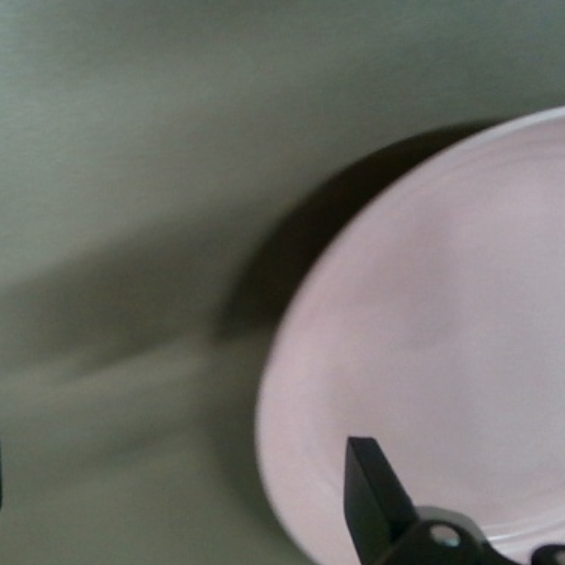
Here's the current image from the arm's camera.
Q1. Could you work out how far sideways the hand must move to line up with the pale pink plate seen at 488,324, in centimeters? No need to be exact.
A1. 11 cm to the right

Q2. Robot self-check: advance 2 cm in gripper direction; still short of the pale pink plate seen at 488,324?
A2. yes

